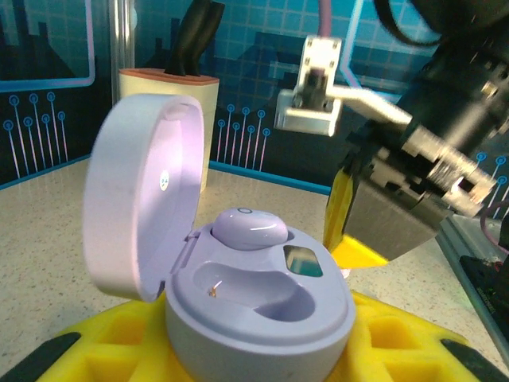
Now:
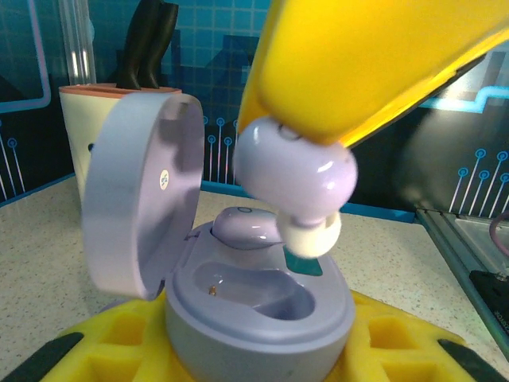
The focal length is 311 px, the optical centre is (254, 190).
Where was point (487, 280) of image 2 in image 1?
[474, 263]
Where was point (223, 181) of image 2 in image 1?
[243, 166]
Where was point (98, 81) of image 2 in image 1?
[136, 66]
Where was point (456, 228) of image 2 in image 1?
[453, 222]
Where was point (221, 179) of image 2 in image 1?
[241, 164]
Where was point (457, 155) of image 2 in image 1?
hidden
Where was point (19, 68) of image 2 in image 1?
[72, 50]
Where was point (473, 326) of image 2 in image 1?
[457, 297]
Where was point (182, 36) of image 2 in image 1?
[218, 29]
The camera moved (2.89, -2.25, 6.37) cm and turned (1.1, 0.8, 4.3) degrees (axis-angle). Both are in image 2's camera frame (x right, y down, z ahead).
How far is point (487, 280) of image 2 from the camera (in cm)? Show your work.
Same point in image 1: (474, 263)
Lens distortion: small
With the camera's turn undone = (474, 263) rotated by (-1.1, -0.8, -4.3) degrees = (473, 252)
Disparity in y = 252 - 280 = -28 px
Pixels from centre = 252 - 190 = 62 px
Depth = (focal length * move down - pixels from centre * move ahead) / disparity = (311 * (-2.25) - 62 * 6.37) / (-28) = (-699.75 - 394.94) / (-28) = -1094.69 / (-28) = 39.1 cm
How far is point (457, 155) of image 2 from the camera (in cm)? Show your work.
Same point in image 1: hidden, so can't triangulate
Depth by eye ≈ 57.2 cm
